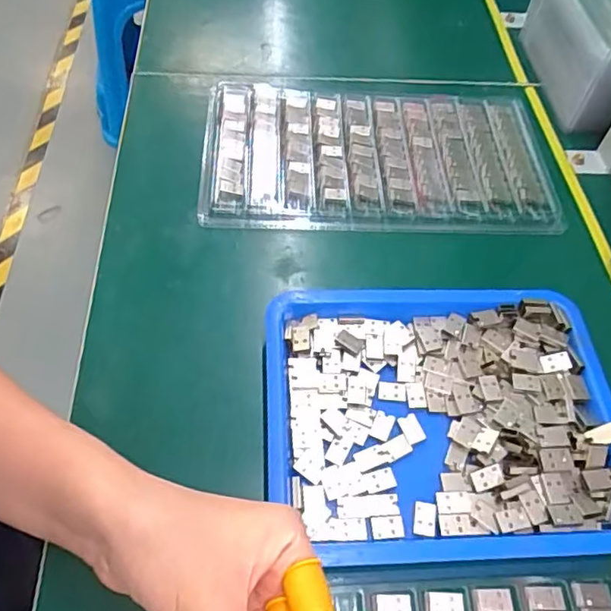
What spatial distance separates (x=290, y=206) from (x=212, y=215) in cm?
6.3

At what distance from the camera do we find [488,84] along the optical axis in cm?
58.5

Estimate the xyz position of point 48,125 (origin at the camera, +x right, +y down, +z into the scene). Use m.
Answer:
(-0.733, -0.513, 1.653)

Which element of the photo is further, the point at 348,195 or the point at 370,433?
the point at 348,195

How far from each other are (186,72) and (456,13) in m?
0.328

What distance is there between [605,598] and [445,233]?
10.61 inches

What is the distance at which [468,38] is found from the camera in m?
0.619

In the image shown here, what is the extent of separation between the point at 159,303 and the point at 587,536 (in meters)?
0.306

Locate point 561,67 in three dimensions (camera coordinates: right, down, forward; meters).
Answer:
(0.259, -0.241, 0.583)

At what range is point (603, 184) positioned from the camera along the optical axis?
51.9 centimetres

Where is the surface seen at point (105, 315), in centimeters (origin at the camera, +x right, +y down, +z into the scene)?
(-13.9, 0.7, 40.5)

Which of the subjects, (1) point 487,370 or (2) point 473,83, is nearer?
(1) point 487,370

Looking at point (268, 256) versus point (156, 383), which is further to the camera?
point (268, 256)

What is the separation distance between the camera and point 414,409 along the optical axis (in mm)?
371

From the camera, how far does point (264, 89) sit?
1.788ft

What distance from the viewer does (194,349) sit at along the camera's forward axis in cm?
39.9

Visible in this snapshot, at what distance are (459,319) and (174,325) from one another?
0.199m

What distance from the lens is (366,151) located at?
1.655ft

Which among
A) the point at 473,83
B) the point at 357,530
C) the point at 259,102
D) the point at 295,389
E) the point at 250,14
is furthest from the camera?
the point at 250,14

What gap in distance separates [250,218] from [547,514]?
11.47 inches

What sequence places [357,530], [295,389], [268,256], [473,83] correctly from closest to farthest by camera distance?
[357,530], [295,389], [268,256], [473,83]

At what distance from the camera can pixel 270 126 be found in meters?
0.515

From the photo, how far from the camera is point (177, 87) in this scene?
0.561 m
